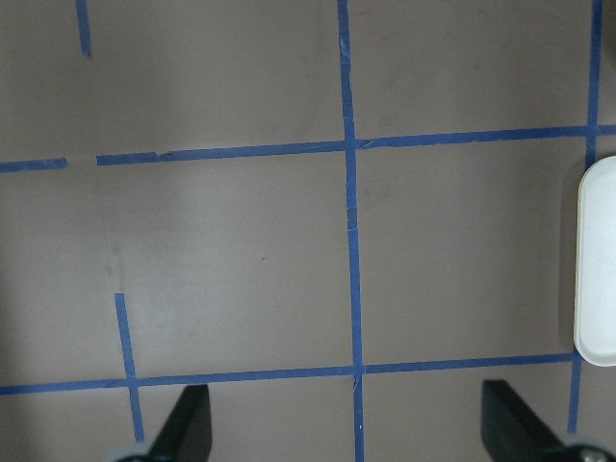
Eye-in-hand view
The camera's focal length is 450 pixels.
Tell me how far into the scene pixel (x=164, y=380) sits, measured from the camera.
491 millimeters
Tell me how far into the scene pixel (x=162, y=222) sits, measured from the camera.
455 millimeters
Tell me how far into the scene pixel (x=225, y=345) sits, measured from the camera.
483 millimeters
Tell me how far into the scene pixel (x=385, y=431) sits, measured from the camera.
507 millimeters
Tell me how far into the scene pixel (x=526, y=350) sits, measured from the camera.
488 millimeters
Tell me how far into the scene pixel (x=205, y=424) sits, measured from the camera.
141 millimeters
